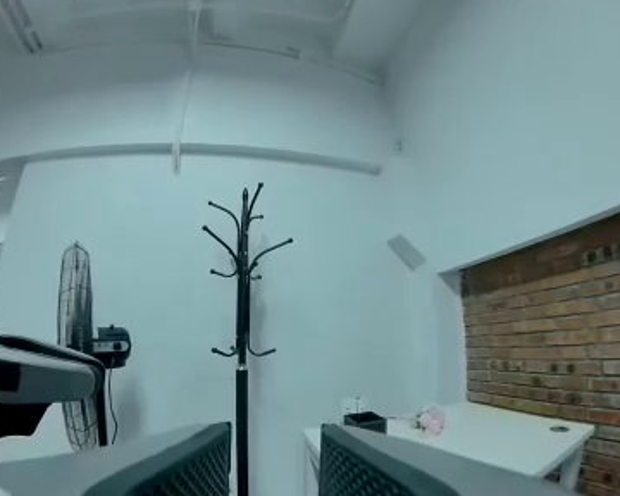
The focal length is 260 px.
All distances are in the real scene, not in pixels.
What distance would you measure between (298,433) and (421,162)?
167.4cm

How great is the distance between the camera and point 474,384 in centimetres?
117.0

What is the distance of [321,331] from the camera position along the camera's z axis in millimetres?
1263

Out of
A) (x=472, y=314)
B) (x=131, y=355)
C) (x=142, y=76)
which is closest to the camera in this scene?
(x=131, y=355)

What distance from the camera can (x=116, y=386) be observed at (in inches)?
34.25

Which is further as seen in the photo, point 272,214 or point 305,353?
point 272,214

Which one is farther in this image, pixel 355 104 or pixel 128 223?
pixel 355 104

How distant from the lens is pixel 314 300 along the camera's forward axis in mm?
1310

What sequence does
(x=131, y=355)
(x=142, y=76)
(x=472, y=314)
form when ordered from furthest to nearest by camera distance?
(x=142, y=76) → (x=472, y=314) → (x=131, y=355)

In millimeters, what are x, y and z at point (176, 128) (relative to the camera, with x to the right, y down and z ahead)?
(-742, -721, 1368)

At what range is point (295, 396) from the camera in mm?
1109

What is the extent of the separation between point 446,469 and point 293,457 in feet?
4.356

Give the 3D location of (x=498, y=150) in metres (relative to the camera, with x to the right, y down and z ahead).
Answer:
(0.852, -0.465, 1.073)

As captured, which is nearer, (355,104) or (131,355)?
(131,355)

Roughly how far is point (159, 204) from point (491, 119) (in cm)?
167.3

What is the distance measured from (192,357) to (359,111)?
1882 millimetres

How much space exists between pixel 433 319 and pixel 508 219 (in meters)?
0.623

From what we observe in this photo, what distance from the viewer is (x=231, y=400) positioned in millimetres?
1012

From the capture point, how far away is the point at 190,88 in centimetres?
150.1

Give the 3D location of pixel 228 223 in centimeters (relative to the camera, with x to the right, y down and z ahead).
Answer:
(-41.8, -13.7, 131.6)

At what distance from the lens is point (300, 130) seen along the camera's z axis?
1597 millimetres

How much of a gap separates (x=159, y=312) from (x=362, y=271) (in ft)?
3.541

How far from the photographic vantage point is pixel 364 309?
137.8 cm
